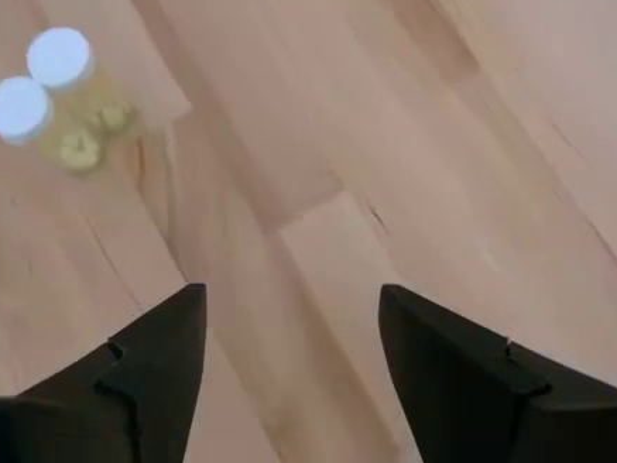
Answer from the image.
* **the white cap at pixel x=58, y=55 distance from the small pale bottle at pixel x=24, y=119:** 3.0 centimetres
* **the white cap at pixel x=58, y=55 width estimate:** 2.8 centimetres
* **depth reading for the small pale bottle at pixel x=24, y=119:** 18.3 centimetres
